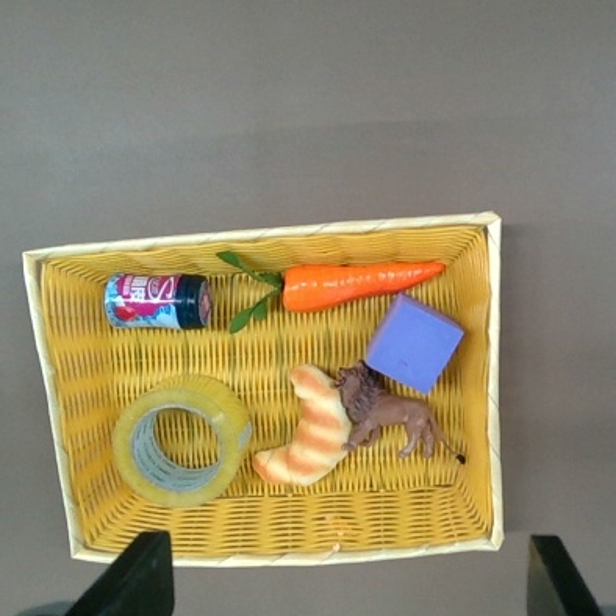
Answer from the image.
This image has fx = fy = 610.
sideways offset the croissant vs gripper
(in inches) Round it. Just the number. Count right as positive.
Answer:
-2
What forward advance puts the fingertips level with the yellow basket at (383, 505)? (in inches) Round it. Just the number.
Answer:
15
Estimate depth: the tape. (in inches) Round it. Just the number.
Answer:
22
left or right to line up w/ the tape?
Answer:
left
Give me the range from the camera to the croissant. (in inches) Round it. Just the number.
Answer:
21
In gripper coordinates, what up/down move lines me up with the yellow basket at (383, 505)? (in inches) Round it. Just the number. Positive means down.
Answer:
6
